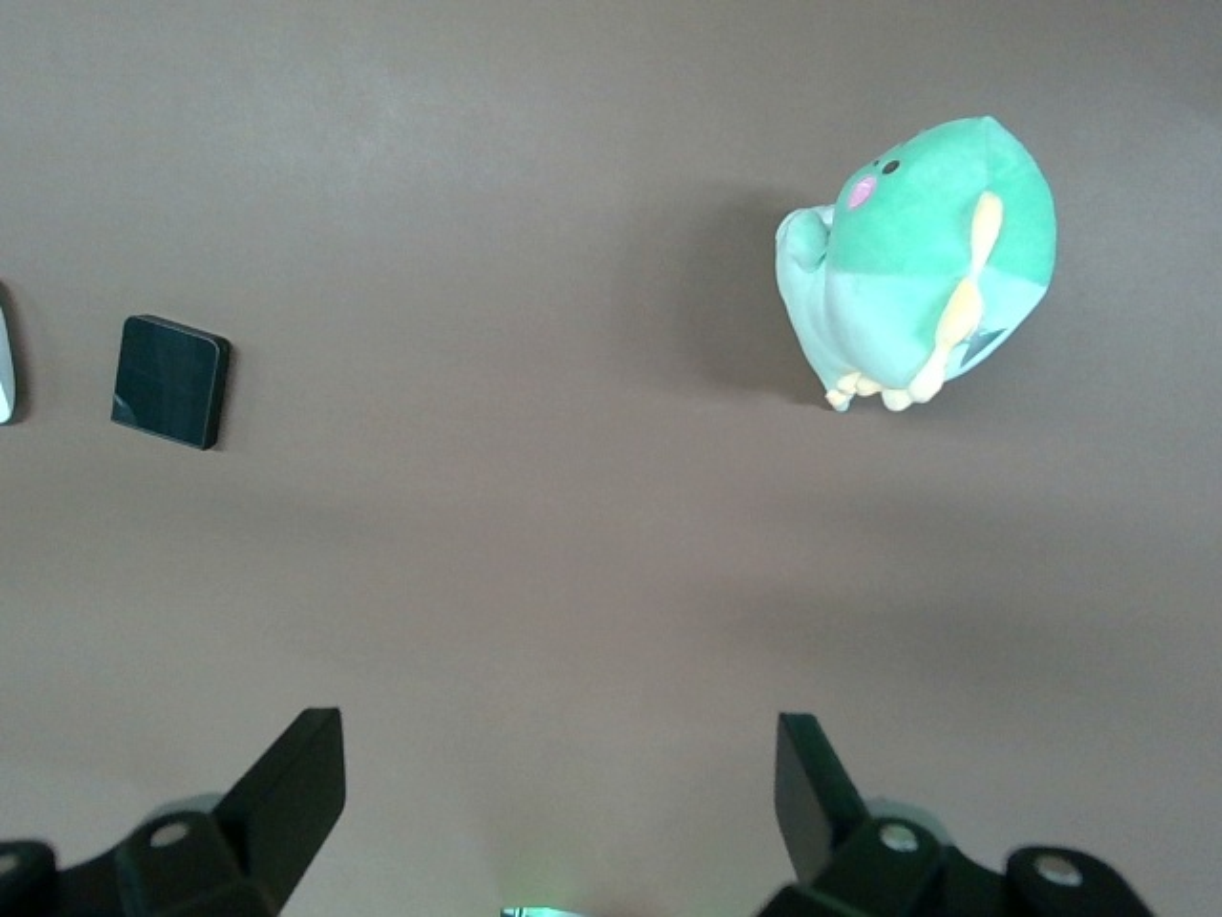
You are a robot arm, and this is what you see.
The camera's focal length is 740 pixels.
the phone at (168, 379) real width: 77 mm
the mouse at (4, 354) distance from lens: 543 mm
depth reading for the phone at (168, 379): 528 mm
